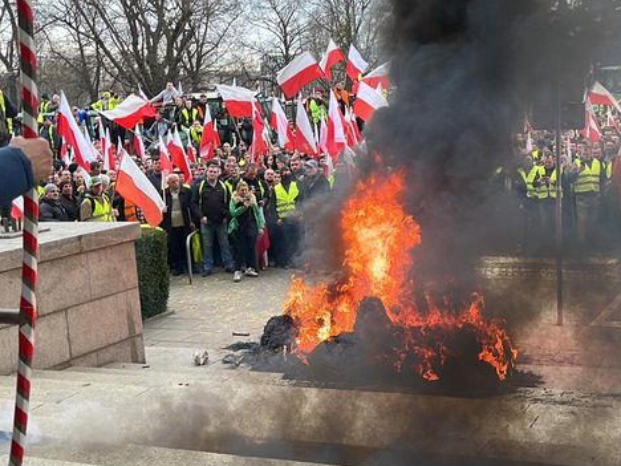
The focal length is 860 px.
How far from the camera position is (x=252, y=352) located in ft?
29.4

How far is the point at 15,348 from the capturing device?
7.58m

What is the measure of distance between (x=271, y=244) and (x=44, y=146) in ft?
41.3

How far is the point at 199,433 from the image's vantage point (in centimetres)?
572

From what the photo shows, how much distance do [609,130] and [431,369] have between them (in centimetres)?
1074

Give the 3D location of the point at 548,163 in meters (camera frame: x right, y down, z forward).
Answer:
(4.18, -1.21, 14.79)

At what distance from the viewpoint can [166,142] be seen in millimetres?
17182

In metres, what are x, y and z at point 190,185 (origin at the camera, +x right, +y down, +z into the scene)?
(-2.08, -0.84, 15.55)

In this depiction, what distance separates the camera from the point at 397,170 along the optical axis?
855 centimetres

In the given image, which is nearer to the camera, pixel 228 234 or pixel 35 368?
pixel 35 368

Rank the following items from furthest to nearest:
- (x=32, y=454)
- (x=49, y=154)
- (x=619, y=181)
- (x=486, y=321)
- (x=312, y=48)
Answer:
1. (x=312, y=48)
2. (x=619, y=181)
3. (x=486, y=321)
4. (x=32, y=454)
5. (x=49, y=154)

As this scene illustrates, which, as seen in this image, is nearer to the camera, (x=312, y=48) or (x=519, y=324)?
(x=519, y=324)

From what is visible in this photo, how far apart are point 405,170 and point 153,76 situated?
33.5 metres

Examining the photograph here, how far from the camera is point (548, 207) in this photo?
14.8 m

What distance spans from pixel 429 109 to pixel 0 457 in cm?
545

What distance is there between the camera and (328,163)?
15.1 metres

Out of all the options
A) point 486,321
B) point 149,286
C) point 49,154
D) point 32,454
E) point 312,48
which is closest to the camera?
point 49,154

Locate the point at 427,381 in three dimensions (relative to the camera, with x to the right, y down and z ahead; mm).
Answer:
(954, 1206, 6976)

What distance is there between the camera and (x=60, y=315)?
26.8 ft

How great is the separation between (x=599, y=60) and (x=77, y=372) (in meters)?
7.05

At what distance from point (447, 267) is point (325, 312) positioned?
1.27 meters

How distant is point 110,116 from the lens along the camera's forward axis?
19.2 m

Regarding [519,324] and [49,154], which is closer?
[49,154]
